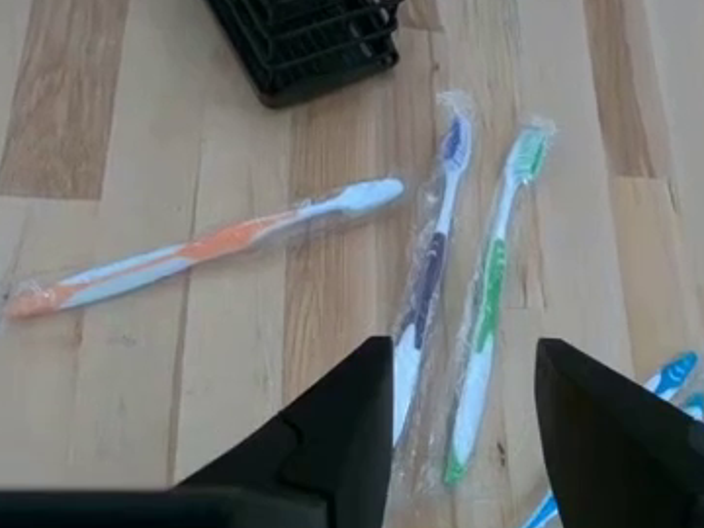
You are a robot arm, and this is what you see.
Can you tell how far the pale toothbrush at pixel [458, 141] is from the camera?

about 332 mm

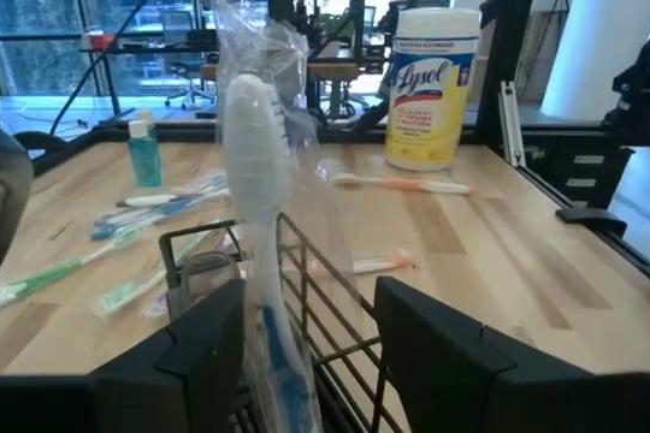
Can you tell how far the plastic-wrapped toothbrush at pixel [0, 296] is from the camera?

about 321 mm

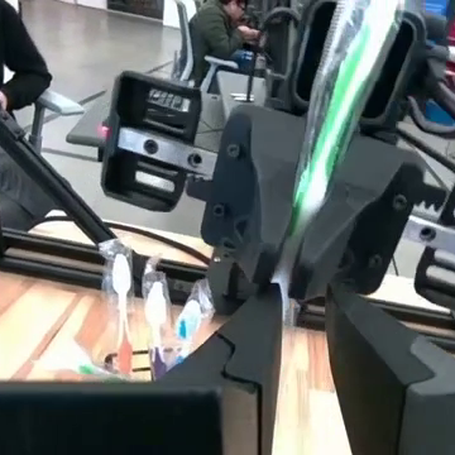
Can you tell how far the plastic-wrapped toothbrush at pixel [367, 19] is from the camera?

about 90 mm

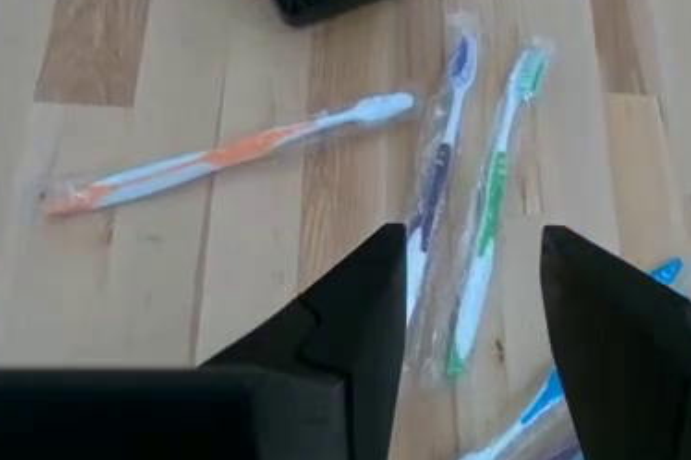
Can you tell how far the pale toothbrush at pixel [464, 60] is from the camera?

about 342 mm

